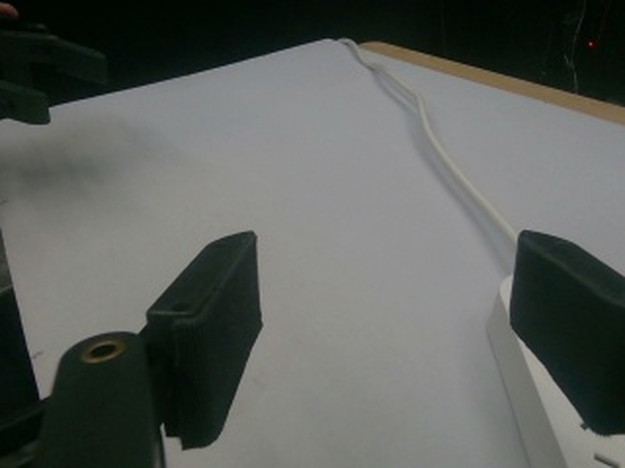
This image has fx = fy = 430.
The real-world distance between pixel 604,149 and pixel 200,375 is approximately 40.8cm.
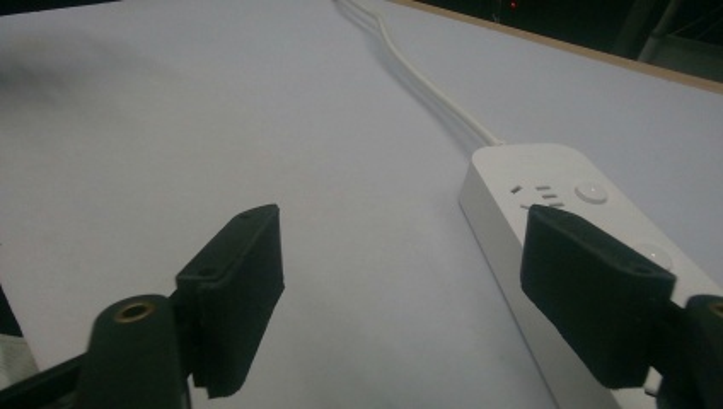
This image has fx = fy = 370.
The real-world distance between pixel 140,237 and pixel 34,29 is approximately 38.3cm.
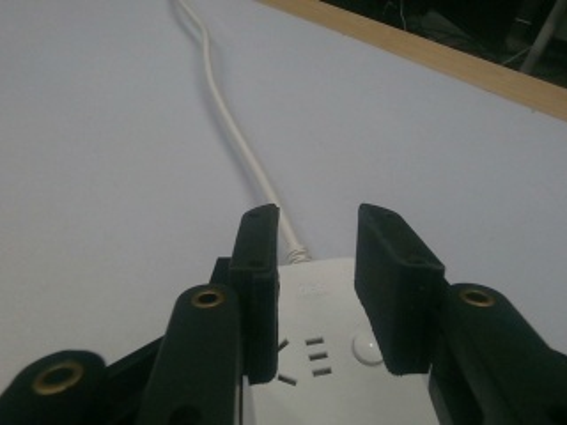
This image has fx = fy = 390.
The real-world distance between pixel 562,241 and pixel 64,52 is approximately 44.1cm.
